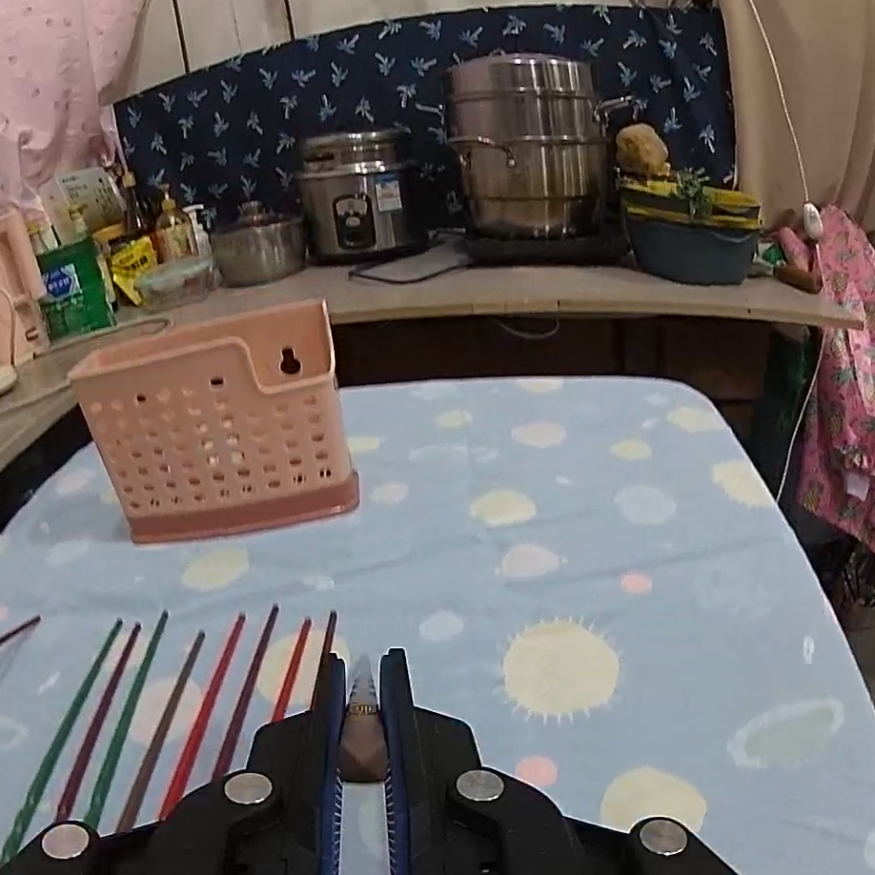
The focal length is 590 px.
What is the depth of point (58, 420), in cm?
66.1
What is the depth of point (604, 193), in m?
0.840
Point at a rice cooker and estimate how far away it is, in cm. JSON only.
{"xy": [355, 192], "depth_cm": 94.1}
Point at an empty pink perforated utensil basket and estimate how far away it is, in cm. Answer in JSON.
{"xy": [218, 439], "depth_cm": 39.6}
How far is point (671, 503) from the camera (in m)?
0.377
